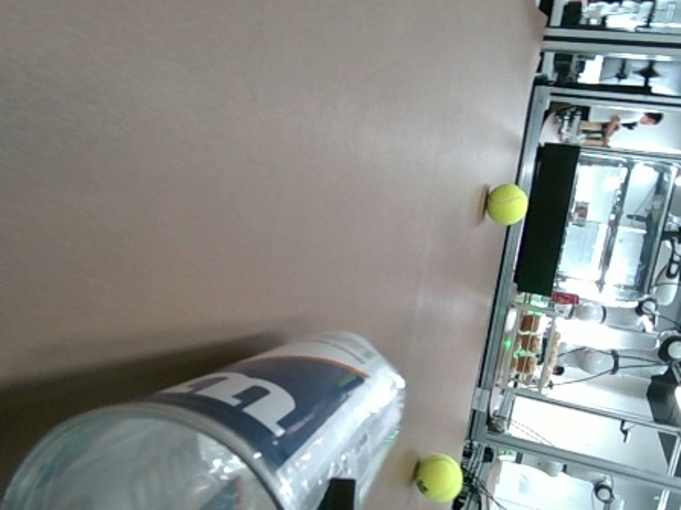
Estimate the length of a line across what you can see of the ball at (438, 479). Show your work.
True size ~ 6.7 cm
Endpoints: (438, 454), (438, 501)
Size in the image = 501 - 454 = 47 px
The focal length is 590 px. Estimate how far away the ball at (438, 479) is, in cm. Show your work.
Distance from the camera = focal length * true size / size in the image = 590 * 6.7 / 47 = 84.1 cm
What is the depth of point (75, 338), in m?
0.179
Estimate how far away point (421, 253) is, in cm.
60.8
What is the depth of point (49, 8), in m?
0.148
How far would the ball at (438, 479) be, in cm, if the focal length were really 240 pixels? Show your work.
Distance from the camera = focal length * true size / size in the image = 240 * 6.7 / 47 = 34.2 cm
